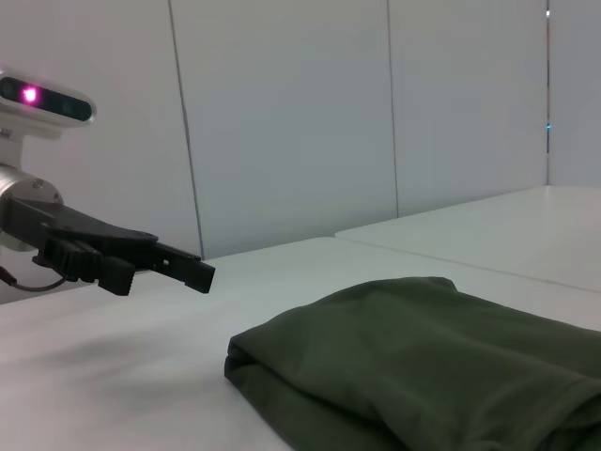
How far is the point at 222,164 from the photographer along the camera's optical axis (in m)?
0.936

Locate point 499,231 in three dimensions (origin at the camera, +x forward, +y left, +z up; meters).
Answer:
(0.892, -0.301, -0.008)

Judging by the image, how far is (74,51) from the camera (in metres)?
0.808

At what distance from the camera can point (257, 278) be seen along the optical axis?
2.438ft

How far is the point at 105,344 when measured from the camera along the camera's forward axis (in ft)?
1.817

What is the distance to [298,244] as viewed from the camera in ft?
3.065

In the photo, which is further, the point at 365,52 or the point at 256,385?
the point at 365,52

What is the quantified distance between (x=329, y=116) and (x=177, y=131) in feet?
0.906

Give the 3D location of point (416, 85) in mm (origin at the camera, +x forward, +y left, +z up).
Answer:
(1099, -212, 272)

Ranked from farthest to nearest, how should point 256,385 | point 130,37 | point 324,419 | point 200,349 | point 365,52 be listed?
1. point 365,52
2. point 130,37
3. point 200,349
4. point 256,385
5. point 324,419

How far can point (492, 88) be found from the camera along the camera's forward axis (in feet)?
3.903

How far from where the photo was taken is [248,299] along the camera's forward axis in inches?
25.83

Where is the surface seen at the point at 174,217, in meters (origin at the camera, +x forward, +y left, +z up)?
(0.907, 0.211, 0.014)

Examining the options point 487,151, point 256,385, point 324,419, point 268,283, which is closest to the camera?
point 324,419

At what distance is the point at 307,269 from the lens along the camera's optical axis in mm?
769

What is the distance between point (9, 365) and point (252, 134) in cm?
54.4

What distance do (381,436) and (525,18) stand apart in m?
1.108

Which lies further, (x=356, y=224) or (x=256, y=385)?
(x=356, y=224)

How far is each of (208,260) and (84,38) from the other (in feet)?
1.197

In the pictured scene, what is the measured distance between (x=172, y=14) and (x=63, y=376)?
587 millimetres

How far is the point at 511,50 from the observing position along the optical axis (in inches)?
47.08

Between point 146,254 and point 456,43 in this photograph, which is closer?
point 146,254

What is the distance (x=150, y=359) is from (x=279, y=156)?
1.777 feet
